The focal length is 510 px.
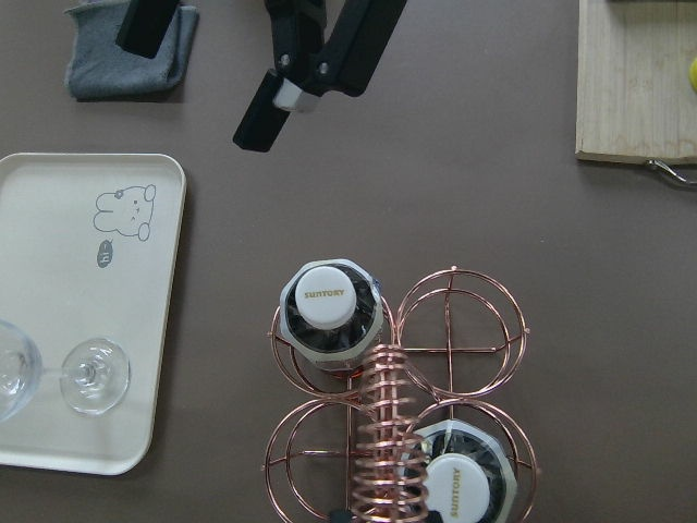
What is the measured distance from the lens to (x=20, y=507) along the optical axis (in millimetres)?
461

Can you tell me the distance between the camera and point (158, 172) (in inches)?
20.47

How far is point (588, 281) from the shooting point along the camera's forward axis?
449 mm

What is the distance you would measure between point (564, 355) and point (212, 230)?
13.62 inches

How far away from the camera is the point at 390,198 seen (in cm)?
48.7

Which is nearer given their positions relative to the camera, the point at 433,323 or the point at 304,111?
the point at 304,111

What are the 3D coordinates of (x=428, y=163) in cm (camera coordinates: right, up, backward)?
(7.7, 9.7, -49.1)

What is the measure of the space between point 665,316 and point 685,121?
0.176 meters

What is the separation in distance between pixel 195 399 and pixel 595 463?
1.148ft

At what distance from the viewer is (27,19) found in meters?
0.587

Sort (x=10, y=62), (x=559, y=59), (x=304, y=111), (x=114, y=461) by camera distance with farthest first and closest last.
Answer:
(x=10, y=62), (x=559, y=59), (x=114, y=461), (x=304, y=111)

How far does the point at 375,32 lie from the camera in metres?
0.222

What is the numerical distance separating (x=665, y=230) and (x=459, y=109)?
0.717ft

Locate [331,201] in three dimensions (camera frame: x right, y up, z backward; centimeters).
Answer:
(-1.7, 6.2, -49.4)

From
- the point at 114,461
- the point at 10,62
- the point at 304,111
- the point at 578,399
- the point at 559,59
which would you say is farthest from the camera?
the point at 10,62

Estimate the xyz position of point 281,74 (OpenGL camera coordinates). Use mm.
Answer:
(-33, 92, -245)

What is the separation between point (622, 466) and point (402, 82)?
15.83 inches

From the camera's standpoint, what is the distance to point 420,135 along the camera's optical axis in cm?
49.9

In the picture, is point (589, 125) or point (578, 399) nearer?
point (578, 399)

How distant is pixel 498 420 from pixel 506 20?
0.392 meters

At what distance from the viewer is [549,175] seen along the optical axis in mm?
474

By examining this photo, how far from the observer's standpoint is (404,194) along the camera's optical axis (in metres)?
0.487

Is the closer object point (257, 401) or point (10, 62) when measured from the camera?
point (257, 401)
